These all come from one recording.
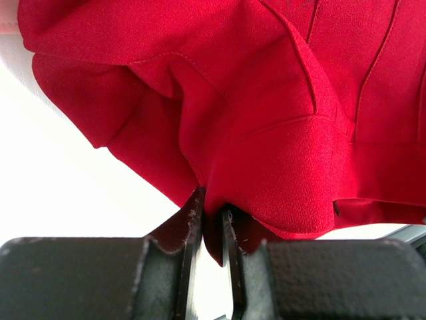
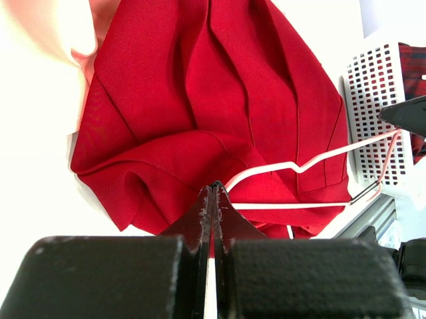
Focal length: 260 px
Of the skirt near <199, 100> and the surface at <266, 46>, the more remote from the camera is the surface at <266, 46>.
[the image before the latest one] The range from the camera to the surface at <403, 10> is 167 mm.
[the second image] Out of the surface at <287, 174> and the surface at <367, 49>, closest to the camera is the surface at <287, 174>.
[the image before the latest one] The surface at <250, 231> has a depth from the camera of 83 mm.
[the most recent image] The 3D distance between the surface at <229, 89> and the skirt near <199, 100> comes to 35 mm.
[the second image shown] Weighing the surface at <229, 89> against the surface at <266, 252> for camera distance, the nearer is the surface at <266, 252>.
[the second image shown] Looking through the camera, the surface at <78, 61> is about 166 mm away.
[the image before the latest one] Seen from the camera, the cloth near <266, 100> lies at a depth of 117 mm.
